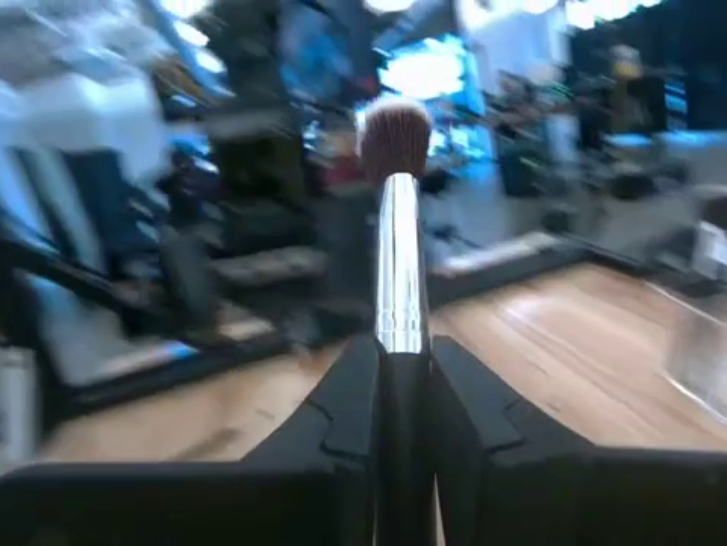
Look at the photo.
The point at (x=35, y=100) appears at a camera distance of 424 cm.
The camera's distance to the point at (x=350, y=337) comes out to 64 cm.
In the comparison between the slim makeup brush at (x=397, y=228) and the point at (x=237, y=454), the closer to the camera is the slim makeup brush at (x=397, y=228).
